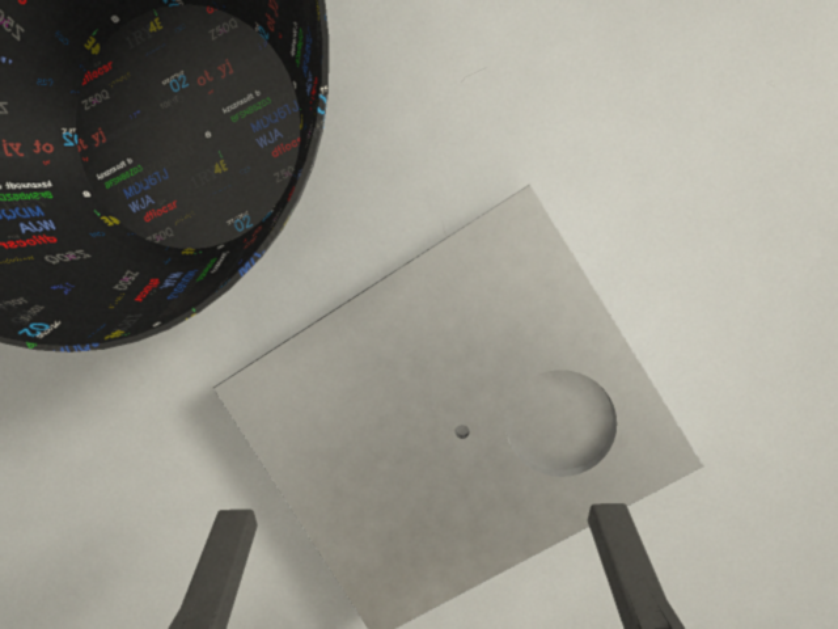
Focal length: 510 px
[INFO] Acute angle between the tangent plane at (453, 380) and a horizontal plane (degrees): 0
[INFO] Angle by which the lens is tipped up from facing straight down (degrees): 8
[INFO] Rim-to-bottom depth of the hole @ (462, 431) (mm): 4
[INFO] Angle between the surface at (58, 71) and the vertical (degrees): 27
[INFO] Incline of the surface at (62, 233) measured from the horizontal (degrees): 65
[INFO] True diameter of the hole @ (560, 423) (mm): 35
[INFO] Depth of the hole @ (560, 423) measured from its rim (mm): 5
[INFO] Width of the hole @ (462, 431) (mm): 5
